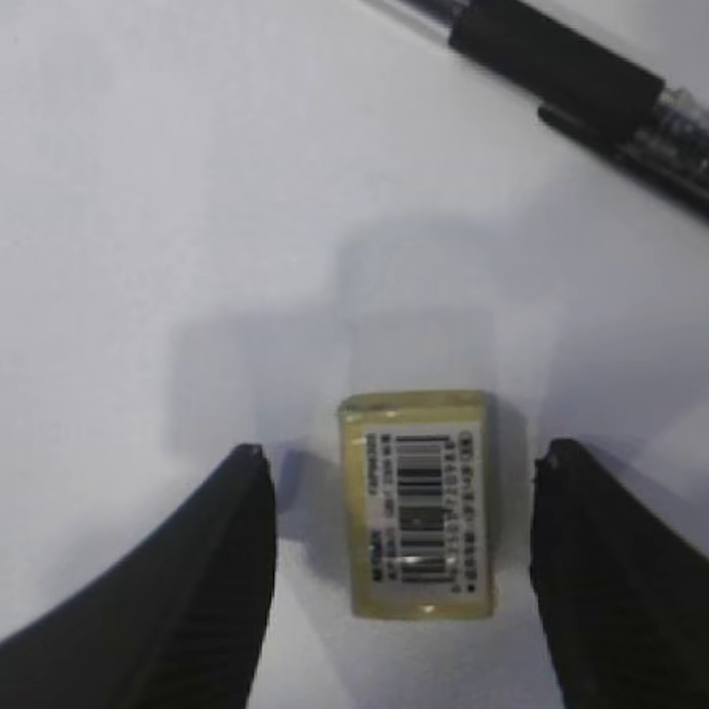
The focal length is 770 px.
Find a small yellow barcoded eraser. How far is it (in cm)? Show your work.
Location: (419, 526)
Endpoints: (414, 390), (425, 619)
Size in the image = sqrt((425 - 414)^2 + (619 - 390)^2) = 229 px
True size: about 3.4 cm
Distance = focal length * true size / size in the image = 770 * 3.4 / 229 = 11.4 cm
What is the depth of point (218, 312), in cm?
12.6
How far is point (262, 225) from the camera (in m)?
0.124
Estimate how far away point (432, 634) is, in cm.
12.9
